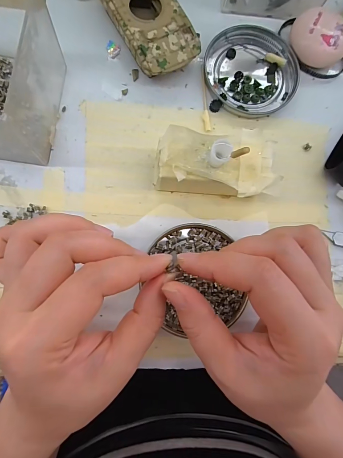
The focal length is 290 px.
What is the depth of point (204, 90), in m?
0.232
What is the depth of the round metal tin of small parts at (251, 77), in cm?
24.0
